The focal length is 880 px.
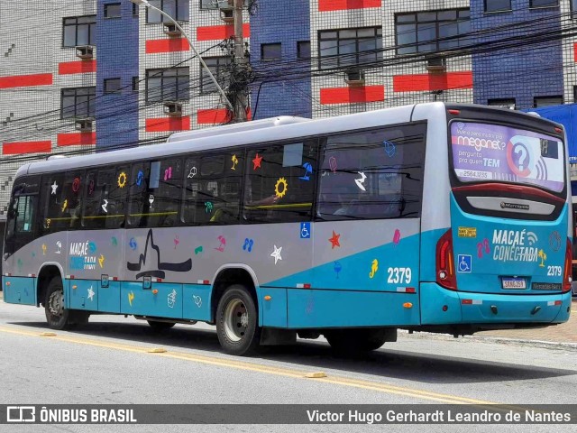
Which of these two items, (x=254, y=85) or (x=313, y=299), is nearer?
(x=313, y=299)

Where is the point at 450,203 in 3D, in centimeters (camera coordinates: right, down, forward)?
(188, -15, 1020)

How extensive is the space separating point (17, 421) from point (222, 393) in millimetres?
2214

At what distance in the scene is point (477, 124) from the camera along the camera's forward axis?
1060 cm

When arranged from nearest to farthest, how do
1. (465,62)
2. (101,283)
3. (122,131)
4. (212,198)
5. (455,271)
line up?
(455,271)
(212,198)
(101,283)
(465,62)
(122,131)

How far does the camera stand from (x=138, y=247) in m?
14.8

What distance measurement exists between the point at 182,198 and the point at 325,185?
3254mm

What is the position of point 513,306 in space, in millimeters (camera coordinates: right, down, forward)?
(2703, 1078, 10555)

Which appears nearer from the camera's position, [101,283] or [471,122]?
[471,122]

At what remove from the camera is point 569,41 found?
28406 mm

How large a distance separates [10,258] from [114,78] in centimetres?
1965

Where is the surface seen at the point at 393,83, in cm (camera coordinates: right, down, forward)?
(374, -474, 3131)

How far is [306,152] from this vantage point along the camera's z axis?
39.2 feet

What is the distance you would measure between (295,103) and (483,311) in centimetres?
2291

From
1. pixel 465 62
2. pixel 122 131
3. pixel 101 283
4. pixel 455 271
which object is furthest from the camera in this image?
pixel 122 131

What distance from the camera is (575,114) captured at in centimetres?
2377

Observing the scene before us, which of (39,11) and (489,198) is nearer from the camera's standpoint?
(489,198)

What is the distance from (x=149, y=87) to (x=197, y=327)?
62.5 feet

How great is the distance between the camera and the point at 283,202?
39.9 feet

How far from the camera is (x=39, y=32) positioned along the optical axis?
39.1 metres

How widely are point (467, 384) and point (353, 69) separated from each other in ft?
74.2

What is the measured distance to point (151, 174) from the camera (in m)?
14.8

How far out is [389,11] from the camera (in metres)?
31.4
